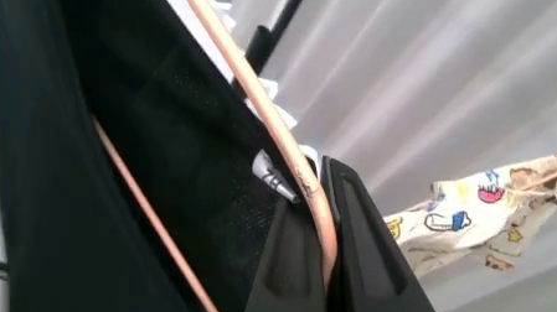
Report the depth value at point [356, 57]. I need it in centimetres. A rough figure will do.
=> ~133 cm.
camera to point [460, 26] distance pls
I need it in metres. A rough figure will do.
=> ~1.04 m.
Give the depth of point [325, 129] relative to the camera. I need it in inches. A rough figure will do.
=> ~60 in.
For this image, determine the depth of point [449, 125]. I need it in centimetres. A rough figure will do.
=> ~110 cm.
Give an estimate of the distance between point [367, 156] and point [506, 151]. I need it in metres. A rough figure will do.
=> ~0.48 m.
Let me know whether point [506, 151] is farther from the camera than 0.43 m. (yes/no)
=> Yes.
